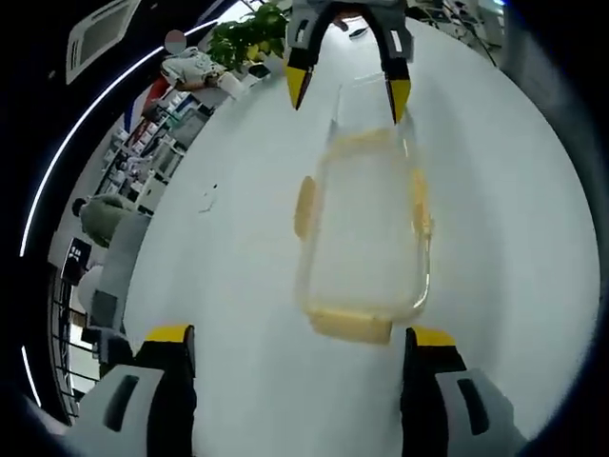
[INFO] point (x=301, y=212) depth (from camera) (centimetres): 17
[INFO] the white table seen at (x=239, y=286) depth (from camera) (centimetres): 22
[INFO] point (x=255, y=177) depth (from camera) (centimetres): 30
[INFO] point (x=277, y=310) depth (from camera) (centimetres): 18
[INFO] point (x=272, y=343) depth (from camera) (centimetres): 17
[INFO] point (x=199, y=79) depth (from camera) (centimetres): 96
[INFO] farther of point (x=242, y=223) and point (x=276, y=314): point (x=242, y=223)
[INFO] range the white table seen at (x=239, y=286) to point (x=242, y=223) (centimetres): 9
